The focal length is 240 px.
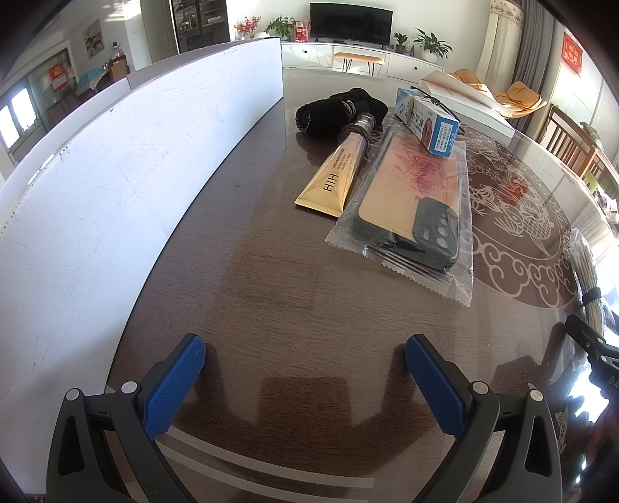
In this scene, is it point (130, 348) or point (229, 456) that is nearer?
point (229, 456)

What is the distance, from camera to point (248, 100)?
0.199 m

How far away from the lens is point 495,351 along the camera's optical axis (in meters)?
0.102

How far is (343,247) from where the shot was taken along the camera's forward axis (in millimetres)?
138

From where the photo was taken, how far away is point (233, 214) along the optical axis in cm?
15.9

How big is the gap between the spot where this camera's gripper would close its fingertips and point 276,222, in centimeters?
7.1

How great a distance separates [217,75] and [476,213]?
24.1 centimetres

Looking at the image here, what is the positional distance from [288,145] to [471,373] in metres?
0.231

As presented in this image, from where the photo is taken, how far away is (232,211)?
160 millimetres

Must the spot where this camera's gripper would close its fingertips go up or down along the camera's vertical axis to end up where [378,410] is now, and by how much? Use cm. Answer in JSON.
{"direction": "down", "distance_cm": 3.2}

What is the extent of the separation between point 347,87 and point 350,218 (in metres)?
0.336

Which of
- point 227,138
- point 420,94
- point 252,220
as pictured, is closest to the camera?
point 252,220

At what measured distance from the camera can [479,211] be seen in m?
0.157

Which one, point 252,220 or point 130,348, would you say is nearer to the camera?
point 130,348

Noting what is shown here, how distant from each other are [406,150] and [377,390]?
192mm

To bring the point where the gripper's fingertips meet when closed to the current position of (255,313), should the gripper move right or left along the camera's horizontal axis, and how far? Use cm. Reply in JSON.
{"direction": "left", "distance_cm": 2.4}

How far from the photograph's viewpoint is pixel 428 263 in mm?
131

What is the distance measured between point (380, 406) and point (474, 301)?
3.43 inches

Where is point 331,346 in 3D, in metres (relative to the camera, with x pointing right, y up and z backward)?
(0.014, -0.038, -0.112)

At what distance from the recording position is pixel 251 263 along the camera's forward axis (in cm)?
13.8

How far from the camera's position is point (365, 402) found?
9.7 centimetres

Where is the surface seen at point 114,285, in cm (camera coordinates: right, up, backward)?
(-10.6, -0.9, -10.3)

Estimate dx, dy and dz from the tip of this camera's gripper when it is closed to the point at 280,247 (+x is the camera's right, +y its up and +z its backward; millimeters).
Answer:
(-13, 48, -13)

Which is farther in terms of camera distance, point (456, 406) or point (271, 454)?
point (271, 454)

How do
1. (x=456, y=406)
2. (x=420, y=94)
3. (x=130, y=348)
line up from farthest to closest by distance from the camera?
(x=420, y=94) > (x=130, y=348) > (x=456, y=406)

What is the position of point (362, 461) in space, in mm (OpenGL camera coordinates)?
(28, -89, -82)

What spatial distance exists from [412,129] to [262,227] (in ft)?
0.668
